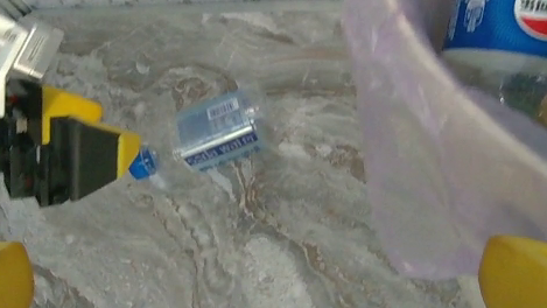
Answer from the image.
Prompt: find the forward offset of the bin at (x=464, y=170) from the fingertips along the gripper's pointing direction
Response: 23 millimeters

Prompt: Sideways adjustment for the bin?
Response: 52 millimeters to the right

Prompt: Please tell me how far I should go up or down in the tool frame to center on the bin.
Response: 6 millimeters up

